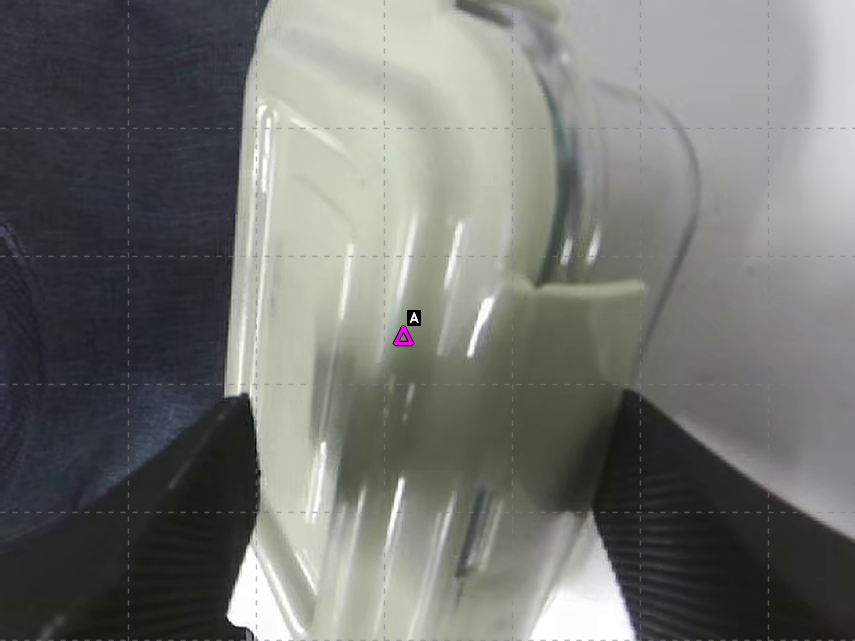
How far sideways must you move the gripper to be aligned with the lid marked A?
Left 0.3cm

